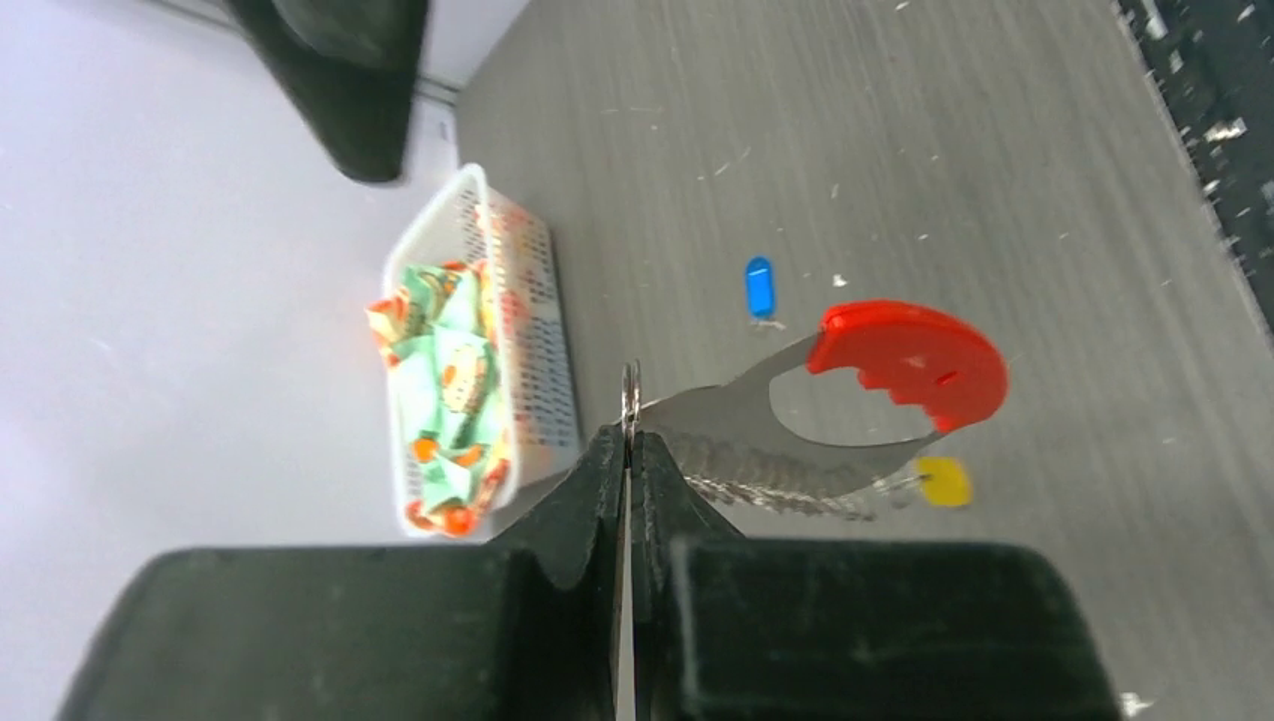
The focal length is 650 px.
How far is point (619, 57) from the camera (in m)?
0.656
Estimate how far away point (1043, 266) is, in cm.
35.2
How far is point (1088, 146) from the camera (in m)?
0.340
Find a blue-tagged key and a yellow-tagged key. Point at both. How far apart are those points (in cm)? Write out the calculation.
Blue-tagged key: at (760, 286), depth ≈ 49.5 cm
Yellow-tagged key: at (944, 481), depth ≈ 38.3 cm
Gap across the image ≈ 15.6 cm
Depth gap = 49.5 − 38.3 = 11.2 cm
Total distance = √(gap across the image² + depth gap²) = √(15.6² + 11.2²) = 19.2 cm
